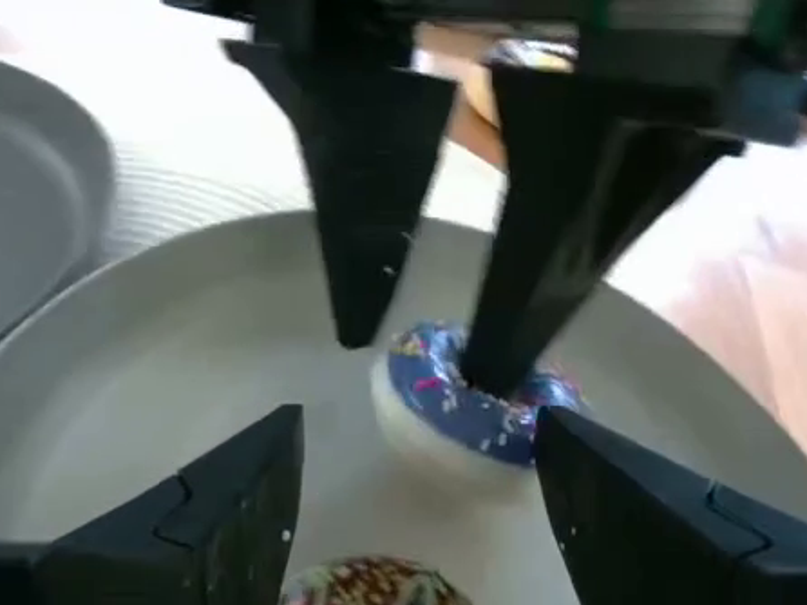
With zero at the image's left edge, would a horizontal ruler reading at the blue donut at 485,422 exceed one at the mini donut at 360,604?
yes

Suppose a toss meant for the blue donut at 485,422 hit the mini donut at 360,604 instead. Did it go wide to the left or right of the target, as seen by the camera?
left

